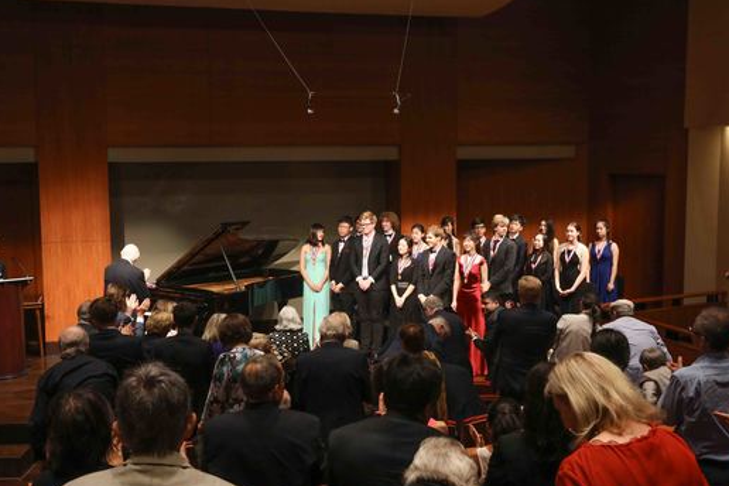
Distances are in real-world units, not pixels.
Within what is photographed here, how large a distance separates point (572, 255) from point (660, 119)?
8.84ft

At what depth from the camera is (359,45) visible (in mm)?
11204

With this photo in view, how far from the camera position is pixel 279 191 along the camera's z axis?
39.1ft

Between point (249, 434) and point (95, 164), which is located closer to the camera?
point (249, 434)

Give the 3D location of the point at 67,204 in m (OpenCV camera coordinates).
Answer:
(-3.52, -0.46, 10.26)

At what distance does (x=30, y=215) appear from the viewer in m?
10.7

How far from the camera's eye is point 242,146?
10941mm

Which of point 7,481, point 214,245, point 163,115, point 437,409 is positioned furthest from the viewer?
point 163,115

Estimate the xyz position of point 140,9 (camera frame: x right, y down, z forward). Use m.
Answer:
(-2.68, -2.80, 10.40)

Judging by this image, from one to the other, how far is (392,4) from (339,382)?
667cm

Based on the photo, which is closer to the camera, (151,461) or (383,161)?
(151,461)

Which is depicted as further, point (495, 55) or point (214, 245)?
point (495, 55)

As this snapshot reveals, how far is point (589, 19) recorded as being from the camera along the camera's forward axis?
12180 millimetres

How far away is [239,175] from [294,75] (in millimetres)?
1642

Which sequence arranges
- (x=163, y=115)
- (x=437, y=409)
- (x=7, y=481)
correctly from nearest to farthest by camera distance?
(x=437, y=409), (x=7, y=481), (x=163, y=115)

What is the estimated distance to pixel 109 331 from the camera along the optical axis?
203 inches

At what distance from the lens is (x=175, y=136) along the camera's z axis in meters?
10.6

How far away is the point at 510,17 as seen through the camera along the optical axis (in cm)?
1188

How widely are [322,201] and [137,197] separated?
2.50 m

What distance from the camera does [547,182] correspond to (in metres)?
12.4

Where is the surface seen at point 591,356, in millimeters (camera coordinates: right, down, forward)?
(653, 328, 2520)

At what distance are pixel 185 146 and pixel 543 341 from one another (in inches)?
248

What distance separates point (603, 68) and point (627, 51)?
0.54m
